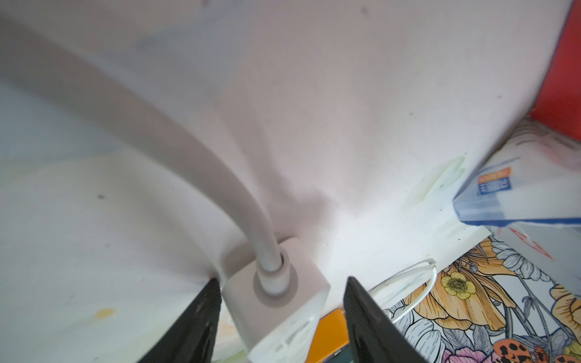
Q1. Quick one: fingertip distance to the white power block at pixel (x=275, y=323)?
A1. 24 mm.

